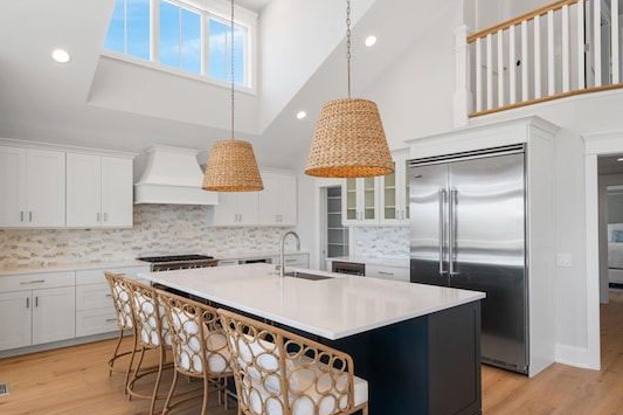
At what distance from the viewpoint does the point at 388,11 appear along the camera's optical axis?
4716mm

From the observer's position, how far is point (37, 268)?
4454 mm

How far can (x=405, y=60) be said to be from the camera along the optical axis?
558cm

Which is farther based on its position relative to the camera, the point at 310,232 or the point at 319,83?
the point at 310,232

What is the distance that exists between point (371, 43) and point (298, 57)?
93 centimetres

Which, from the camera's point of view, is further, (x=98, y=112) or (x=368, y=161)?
(x=98, y=112)

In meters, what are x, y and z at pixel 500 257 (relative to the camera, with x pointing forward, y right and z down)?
(3.67, 1.71, 0.46)

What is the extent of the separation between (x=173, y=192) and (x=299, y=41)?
8.33 feet

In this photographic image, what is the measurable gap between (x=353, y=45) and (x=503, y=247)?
293cm

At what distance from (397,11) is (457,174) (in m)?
2.16

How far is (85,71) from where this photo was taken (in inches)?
162

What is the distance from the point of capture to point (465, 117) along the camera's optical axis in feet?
15.3

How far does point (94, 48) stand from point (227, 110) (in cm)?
187

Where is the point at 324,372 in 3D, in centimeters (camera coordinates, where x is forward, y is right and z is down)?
(185, 6, 76)

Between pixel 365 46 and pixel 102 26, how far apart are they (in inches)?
116

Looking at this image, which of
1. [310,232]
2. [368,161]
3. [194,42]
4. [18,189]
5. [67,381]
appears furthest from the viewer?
[310,232]

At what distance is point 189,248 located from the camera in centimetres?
594

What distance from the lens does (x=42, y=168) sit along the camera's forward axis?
4.45 meters

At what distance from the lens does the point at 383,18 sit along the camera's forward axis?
15.7ft

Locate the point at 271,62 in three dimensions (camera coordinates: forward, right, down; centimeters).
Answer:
(565, -55, -199)

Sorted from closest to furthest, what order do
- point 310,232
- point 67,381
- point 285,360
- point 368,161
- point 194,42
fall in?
point 285,360
point 368,161
point 67,381
point 194,42
point 310,232

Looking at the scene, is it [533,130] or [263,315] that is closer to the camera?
[263,315]

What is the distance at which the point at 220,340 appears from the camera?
268cm
